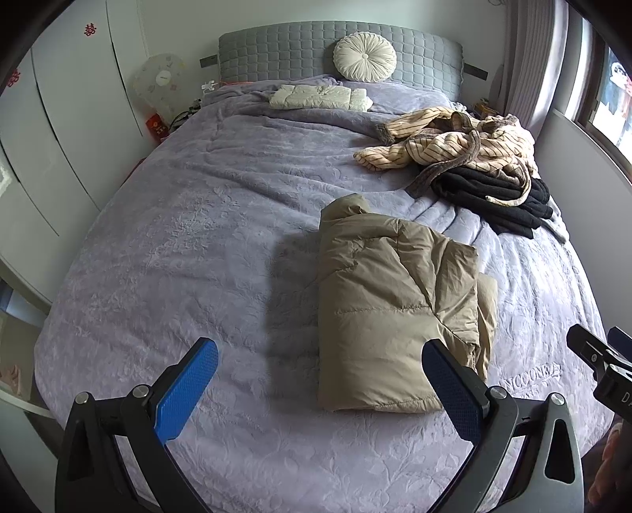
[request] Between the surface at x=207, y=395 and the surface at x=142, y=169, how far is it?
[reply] 1.010 metres.
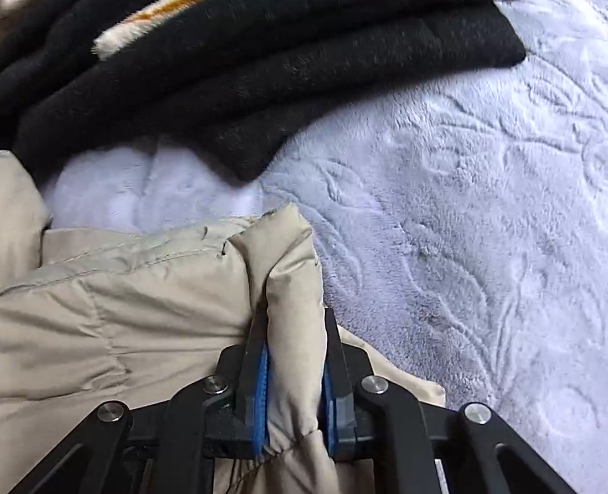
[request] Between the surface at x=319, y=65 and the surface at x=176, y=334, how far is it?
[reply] 0.124 metres.
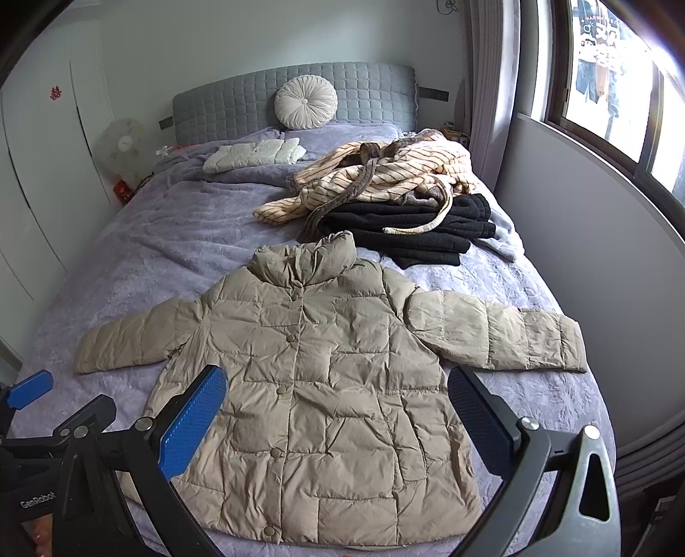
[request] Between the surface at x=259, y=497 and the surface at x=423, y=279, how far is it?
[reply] 0.392 metres.
